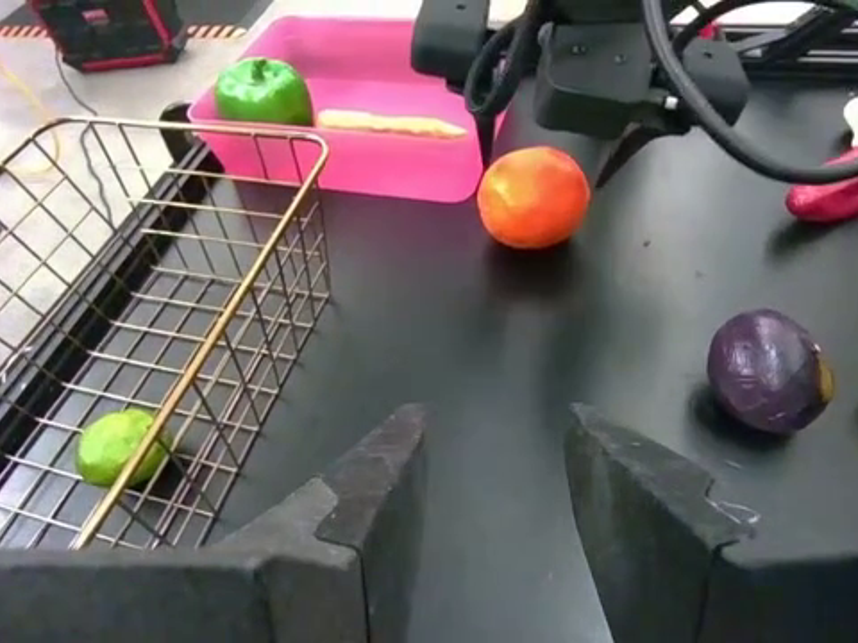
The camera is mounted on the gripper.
Which would survive longer if the image were gradually cropped from the left: the red pepper at (823,204) or the green lime?
[a] the green lime [b] the red pepper
[b]
Taking x as the pixel column, increasing rightward, which object would argmax over x return: the red pepper at (823,204) or the green lime?
[a] the green lime [b] the red pepper
[b]
